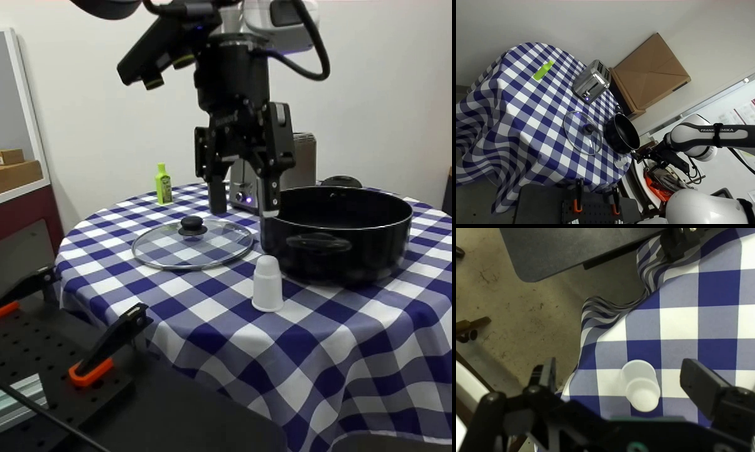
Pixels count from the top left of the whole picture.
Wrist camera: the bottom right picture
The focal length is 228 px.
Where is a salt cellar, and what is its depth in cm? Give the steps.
Pixel: (642, 393)
Endpoints: (622, 391), (657, 381)
Apparent span = sqrt((657 - 622)^2 + (391 - 381)^2) = 36 px
True span: about 4.4 cm
Depth = focal length * true span / apparent span = 228 * 4.4 / 36 = 27.9 cm
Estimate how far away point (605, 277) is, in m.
1.25
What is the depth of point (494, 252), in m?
1.35
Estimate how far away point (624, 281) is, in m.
1.24
